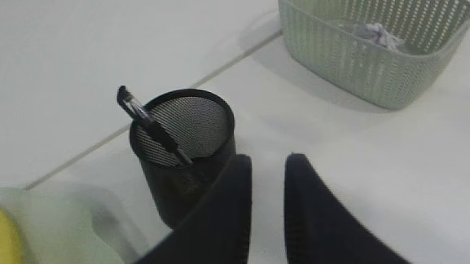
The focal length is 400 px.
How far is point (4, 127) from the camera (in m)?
0.456
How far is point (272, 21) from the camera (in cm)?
60.9
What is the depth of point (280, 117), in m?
0.463
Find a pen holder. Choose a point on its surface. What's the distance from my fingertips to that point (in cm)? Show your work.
Where the fingertips would meet: at (268, 183), depth ≈ 12.0 cm
Pen holder: at (196, 117), depth ≈ 36.3 cm
Ahead = object depth - fingertip depth = 36.3 - 12.0 = 24.3 cm
Right of the fingertips ≈ -6.0 cm
Down from the fingertips ≈ 0.4 cm
Total distance = √(ahead² + right² + down²) = √(24.3² + (-6.0)² + 0.4²) = 25.0 cm
